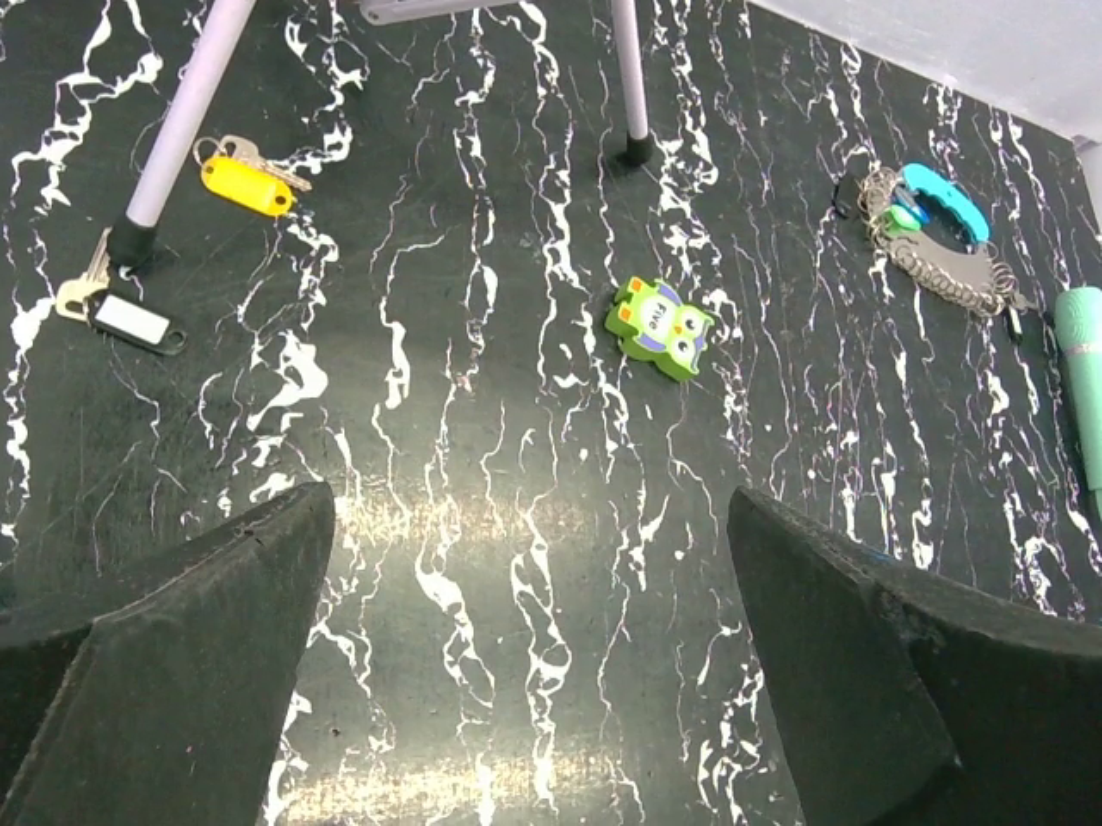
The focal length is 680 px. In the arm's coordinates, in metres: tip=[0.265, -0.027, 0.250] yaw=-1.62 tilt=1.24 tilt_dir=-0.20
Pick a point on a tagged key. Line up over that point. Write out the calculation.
Tagged key: at (231, 179)
Going straight down, the gripper lands at: (350, 585)
Gap right in the picture ≈ -0.090 m
Gap up in the picture ≈ 0.215 m
Picture right, in the arm's axes = (cos(yaw), sin(yaw)) = (cos(-1.62), sin(-1.62)) = (-0.049, -0.999)
Picture up, in the arm's axes = (-sin(yaw), cos(yaw)) = (0.999, -0.049)
Move = gap right × picture right + gap up × picture up = -0.090 × (-0.049, -0.999) + 0.215 × (0.999, -0.049) = (0.219, 0.079) m
New position = tip + move = (0.265, -0.027) + (0.219, 0.079) = (0.484, 0.052) m
Length of the move = √(0.219² + 0.079²) = 0.233 m
Lined up before the move (within 0.02 m)? 0.233 ≥ 0.02, so no
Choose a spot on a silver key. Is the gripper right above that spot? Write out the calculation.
Silver key: at (71, 302)
Going straight down, the gripper lands at: (350, 585)
Gap right in the picture ≈ -0.149 m
Gap up in the picture ≈ 0.128 m
Picture right, in the arm's axes = (cos(yaw), sin(yaw)) = (cos(-1.62), sin(-1.62)) = (-0.049, -0.999)
Picture up, in the arm's axes = (-sin(yaw), cos(yaw)) = (0.999, -0.049)
Move = gap right × picture right + gap up × picture up = -0.149 × (-0.049, -0.999) + 0.128 × (0.999, -0.049) = (0.135, 0.143) m
New position = tip + move = (0.265, -0.027) + (0.135, 0.143) = (0.400, 0.116) m
Length of the move = √(0.135² + 0.143²) = 0.197 m
Lined up (within 0.02 m)? 0.197 ≥ 0.02, so no
